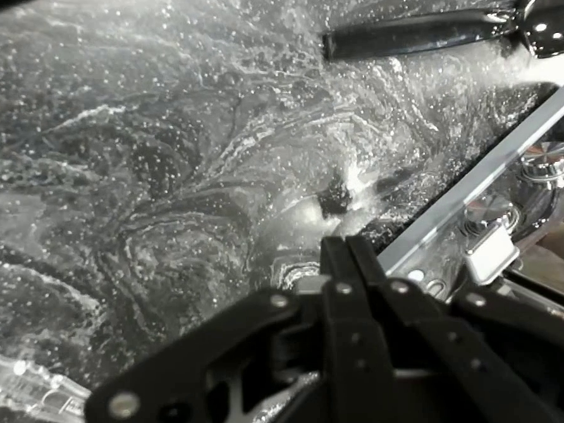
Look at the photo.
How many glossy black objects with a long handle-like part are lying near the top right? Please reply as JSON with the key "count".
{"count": 1}

Report the depth value at the spot at (422, 24). I need it in m. Reply in plain English.
In camera coordinates, the spot at (422, 24) has a depth of 0.29 meters.

Where along the depth axis is the point @ (490, 253), counting from the camera? I need it in m. Reply in plain English.
From the look of it, the point @ (490, 253) is 0.26 meters from the camera.

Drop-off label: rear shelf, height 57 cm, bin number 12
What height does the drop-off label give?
57 cm

From the camera's viewpoint, is the spot at (24, 418) closer in than the spot at (452, 264)? True or false?
true

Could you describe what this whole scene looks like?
A black robotic gripper with visible screws reaches in from the bottom over a dark, swirled, speckled surface that looks like stone. A glossy black handle-like object lies near the top right, and a clear plastic object is partly visible at the lower left. Along the right side, a straight silvery edge borders an area with shiny metallic round parts.

What depth would a depth sensor at the camera report for the spot at (122, 221)? I need it in m. Reply in plain English.
From the look of it, the spot at (122, 221) is 0.24 meters from the camera.

